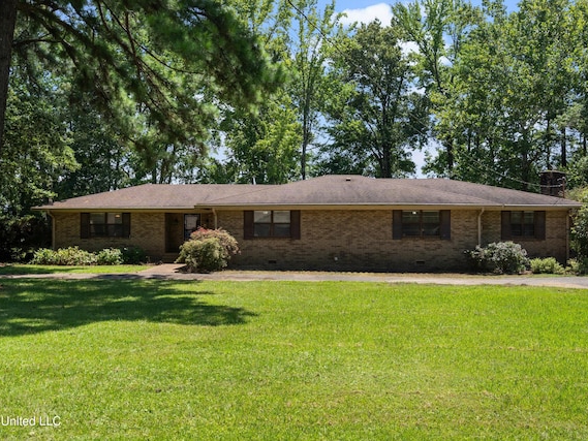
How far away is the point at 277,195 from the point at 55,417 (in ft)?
56.3

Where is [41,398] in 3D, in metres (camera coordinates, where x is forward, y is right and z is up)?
(4.79, -2.37, -1.67)

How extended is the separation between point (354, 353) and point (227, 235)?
13336mm

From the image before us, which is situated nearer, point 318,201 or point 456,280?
point 456,280

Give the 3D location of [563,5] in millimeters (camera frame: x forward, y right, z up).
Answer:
(34778, 18702, 14902)

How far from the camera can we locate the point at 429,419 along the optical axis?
14.3 feet

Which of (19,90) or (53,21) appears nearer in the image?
(53,21)

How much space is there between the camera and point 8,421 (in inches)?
166

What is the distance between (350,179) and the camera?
2398 cm

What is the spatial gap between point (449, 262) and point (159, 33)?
14155mm

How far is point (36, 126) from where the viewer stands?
767 inches

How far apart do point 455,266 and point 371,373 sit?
15.6 m

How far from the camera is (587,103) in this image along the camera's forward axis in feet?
97.9

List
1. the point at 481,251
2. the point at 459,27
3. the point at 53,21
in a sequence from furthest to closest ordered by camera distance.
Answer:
1. the point at 459,27
2. the point at 481,251
3. the point at 53,21

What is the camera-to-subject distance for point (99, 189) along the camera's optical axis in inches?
1422

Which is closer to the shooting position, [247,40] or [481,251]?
[247,40]

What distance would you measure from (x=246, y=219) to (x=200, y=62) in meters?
9.70

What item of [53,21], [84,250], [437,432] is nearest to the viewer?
[437,432]

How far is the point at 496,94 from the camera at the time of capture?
3491 centimetres

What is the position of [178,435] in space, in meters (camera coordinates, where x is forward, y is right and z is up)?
(4.01, -0.91, -1.70)

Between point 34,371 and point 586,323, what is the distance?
863cm

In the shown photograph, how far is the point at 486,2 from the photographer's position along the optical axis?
38.9 m

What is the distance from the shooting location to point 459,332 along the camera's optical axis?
8030 millimetres
